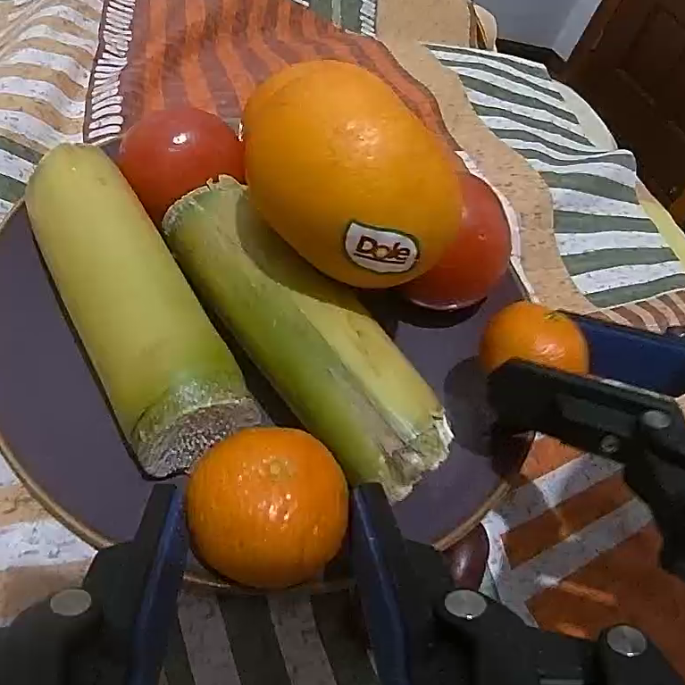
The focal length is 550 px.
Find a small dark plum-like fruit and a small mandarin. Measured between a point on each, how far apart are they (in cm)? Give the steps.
Small dark plum-like fruit: at (467, 557), depth ~ 14.1 cm
Small mandarin: at (268, 517), depth ~ 10.6 cm
Offset across the image ~ 6.1 cm
Depth offset = 14.1 - 10.6 = 3.5 cm
Straight-line distance = sqrt(offset across the image**2 + depth offset**2) = sqrt(6.1**2 + 3.5**2) = 7.0 cm
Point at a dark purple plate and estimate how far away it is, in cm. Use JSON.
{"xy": [38, 356], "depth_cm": 15.1}
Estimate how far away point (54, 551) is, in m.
0.129
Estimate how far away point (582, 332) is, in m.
0.153
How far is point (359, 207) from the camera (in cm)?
11.9
